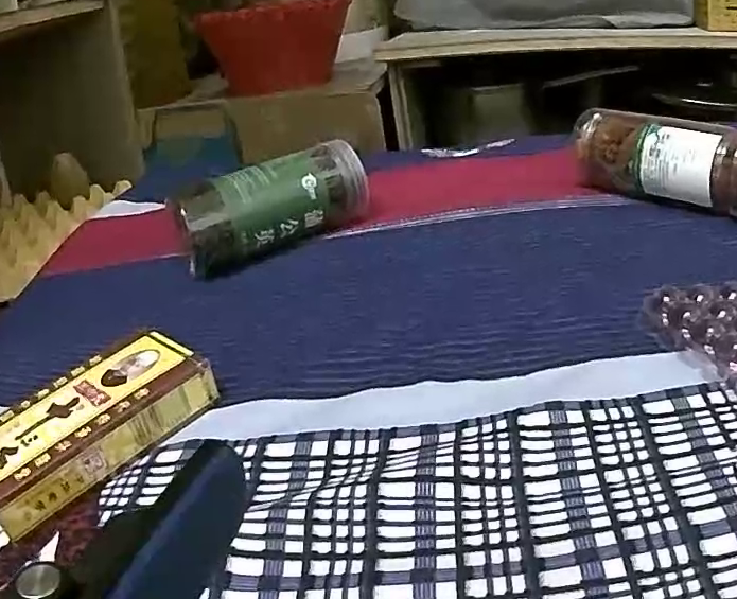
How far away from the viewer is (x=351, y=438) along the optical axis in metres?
0.252

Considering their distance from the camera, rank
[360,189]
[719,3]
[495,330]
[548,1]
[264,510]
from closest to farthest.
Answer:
1. [264,510]
2. [495,330]
3. [360,189]
4. [719,3]
5. [548,1]

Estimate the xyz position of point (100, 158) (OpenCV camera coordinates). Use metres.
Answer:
(-0.379, -0.185, 0.844)

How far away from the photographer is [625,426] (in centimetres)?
22.7

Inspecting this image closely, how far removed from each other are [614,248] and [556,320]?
8.4 cm

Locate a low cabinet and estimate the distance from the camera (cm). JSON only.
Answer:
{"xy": [637, 87], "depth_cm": 91.2}

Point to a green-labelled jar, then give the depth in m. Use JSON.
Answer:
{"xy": [272, 207], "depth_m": 0.411}

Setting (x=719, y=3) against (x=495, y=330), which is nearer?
(x=495, y=330)

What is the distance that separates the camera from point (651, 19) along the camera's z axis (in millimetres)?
820

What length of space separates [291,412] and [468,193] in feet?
0.799

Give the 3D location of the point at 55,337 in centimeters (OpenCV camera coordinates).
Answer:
(-19.4, 2.5, 37.1)

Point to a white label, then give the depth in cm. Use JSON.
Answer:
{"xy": [682, 166], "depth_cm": 36.6}

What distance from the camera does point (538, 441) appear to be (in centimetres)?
22.8

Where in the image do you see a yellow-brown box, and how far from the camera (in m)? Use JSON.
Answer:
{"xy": [91, 432], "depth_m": 0.248}

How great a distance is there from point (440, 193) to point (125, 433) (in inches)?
11.44

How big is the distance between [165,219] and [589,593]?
0.423m

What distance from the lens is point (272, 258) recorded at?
42.3cm

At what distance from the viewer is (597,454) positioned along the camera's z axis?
0.716 ft

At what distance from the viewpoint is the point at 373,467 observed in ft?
0.771

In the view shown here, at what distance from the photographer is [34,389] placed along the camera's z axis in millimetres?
319

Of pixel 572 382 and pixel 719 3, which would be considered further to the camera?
pixel 719 3
